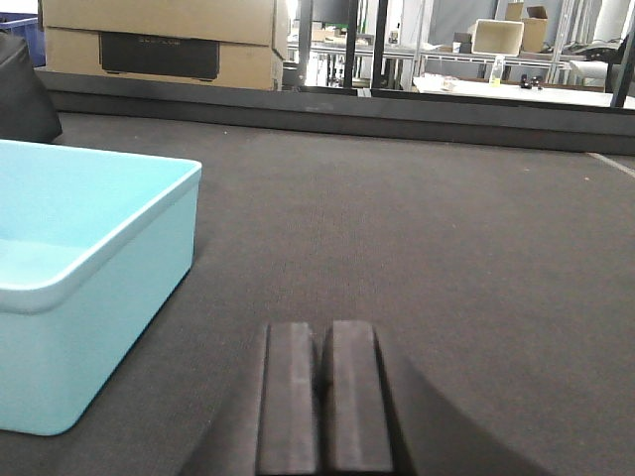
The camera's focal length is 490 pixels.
Is point [274, 435] nearer the camera than point [63, 336], or is it the reverse?
Answer: Point [274, 435]
the depth at the blue bin @ [80, 288], in centimetres?
Answer: 26.2 centimetres
Let me know the depth of point [124, 202]. (Unit: centimetres)
Answer: 45.6 centimetres
